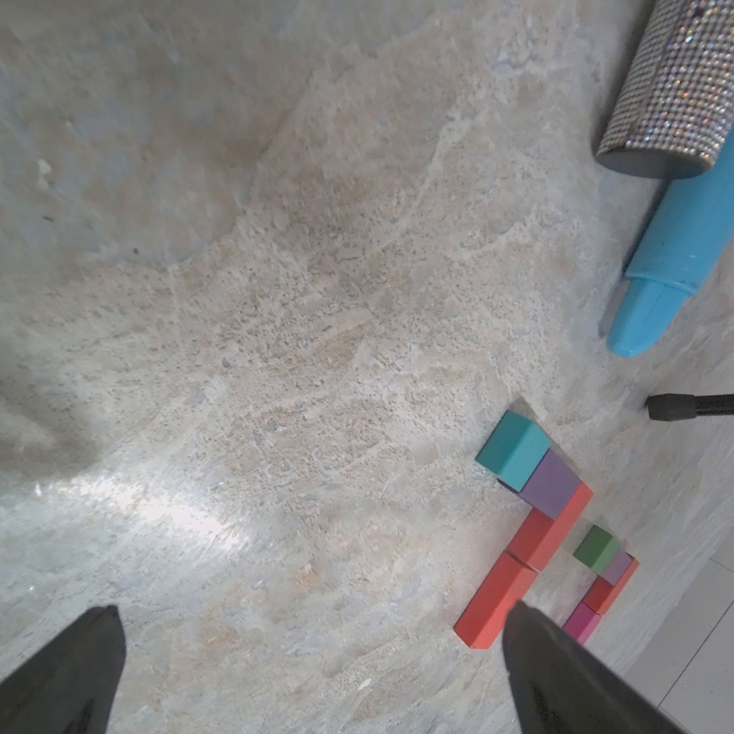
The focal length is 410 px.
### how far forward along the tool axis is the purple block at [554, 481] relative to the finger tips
That'd be 12.2 centimetres.

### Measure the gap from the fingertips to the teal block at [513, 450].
roughly 14.2 centimetres

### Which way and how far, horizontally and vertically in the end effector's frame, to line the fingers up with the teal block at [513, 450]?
Shift 9.5 centimetres right and 2.8 centimetres down.

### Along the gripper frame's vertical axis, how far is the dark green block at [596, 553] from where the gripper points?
Shift 16.7 centimetres down.

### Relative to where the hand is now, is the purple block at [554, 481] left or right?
My answer: right.

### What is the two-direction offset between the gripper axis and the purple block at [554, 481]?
Shift 13.5 centimetres right and 6.2 centimetres down.

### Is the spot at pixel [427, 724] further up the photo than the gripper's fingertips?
No.

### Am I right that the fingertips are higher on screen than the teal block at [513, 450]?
No.

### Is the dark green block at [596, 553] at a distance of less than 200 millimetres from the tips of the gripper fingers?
No.

